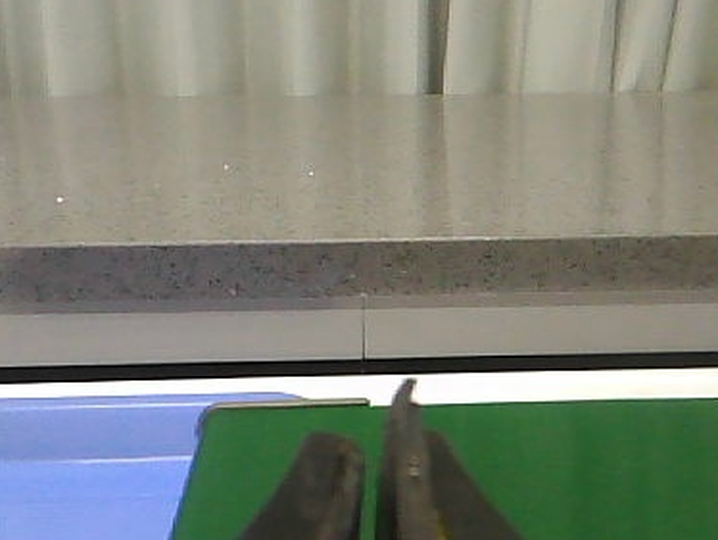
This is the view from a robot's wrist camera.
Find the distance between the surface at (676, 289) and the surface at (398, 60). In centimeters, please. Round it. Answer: 61 cm
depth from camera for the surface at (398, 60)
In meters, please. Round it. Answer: The depth is 1.14 m.
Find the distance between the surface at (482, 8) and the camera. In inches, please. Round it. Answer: The surface at (482, 8) sits about 45 in away.
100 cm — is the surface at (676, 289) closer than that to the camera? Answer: yes
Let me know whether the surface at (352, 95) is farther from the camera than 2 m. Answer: no
